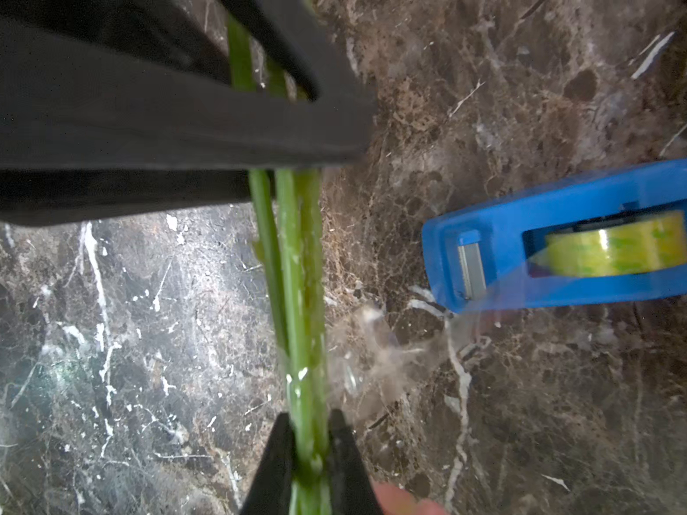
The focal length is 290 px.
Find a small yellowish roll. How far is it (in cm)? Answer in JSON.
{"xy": [642, 246], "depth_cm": 11.4}
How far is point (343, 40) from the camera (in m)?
0.18
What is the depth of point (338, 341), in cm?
19.6
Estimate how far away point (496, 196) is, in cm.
17.5
